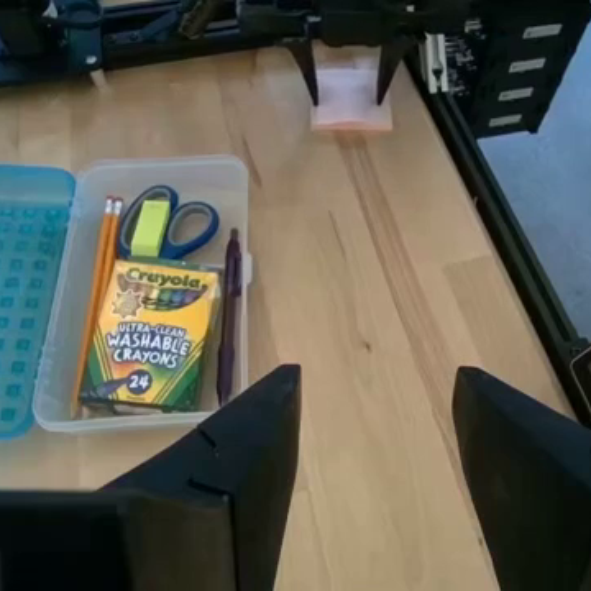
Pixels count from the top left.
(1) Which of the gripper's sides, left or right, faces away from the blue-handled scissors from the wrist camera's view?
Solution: right
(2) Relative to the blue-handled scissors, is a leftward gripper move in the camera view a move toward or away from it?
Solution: toward
